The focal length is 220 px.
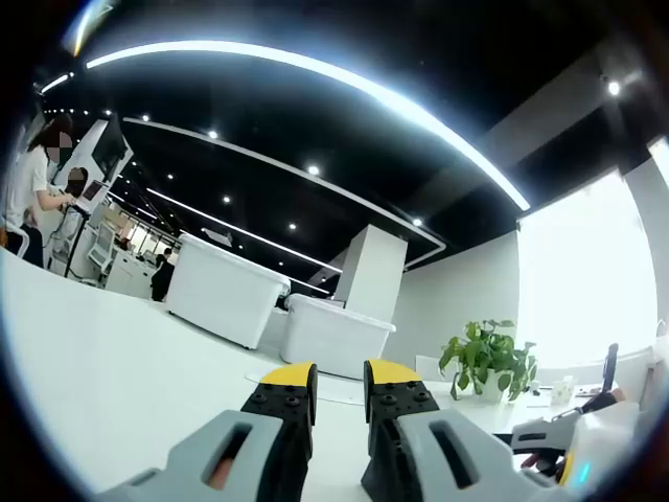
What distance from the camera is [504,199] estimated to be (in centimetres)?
221.4

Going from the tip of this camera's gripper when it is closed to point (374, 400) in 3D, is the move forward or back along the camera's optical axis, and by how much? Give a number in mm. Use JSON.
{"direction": "back", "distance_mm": 51}

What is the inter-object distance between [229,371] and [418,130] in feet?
8.163

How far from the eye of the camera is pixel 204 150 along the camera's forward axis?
9.643 feet

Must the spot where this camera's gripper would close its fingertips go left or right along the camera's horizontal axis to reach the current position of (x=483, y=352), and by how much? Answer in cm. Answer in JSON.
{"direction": "right", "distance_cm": 50.2}

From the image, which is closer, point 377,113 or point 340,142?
point 377,113

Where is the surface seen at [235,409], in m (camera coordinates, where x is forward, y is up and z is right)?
(0.210, -0.198, -0.137)

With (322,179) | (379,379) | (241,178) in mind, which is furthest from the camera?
(241,178)

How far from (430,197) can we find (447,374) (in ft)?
7.573

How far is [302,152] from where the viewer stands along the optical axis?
269.2 cm

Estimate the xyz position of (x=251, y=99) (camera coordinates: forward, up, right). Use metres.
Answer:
(2.041, 1.920, -1.106)

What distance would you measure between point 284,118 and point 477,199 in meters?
2.644

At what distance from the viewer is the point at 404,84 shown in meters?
1.521

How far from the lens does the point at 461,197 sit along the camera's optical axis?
250.7 cm

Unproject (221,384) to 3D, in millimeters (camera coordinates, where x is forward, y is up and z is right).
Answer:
(270, -205, -192)

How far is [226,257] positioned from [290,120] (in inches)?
91.79

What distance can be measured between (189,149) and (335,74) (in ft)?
10.400

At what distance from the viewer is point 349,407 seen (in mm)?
376

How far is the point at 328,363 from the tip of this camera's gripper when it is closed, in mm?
669

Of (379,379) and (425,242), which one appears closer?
(379,379)

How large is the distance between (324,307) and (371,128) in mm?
2165

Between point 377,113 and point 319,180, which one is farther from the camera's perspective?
point 319,180

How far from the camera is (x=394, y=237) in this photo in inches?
134.76

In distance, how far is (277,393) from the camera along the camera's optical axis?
8.1cm

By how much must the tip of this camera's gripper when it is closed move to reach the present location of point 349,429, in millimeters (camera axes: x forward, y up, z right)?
(135, -212, 15)

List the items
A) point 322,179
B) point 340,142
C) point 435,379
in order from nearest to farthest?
point 435,379 → point 340,142 → point 322,179

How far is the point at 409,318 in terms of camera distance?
3658 mm
